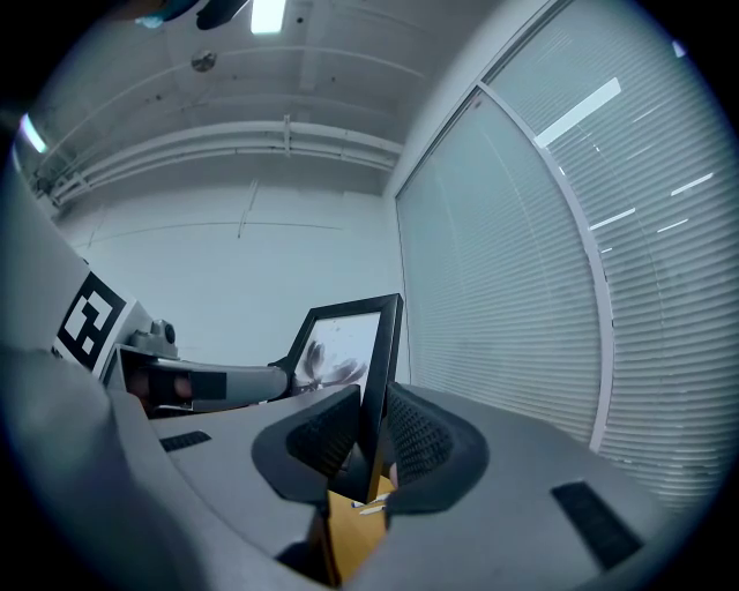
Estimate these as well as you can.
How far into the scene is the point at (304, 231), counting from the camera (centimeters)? 151cm
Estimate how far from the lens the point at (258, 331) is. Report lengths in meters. 1.23m
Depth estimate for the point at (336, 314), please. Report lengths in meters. 0.16m
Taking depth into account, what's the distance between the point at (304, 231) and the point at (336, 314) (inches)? 63in
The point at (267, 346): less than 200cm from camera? yes
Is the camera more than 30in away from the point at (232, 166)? yes
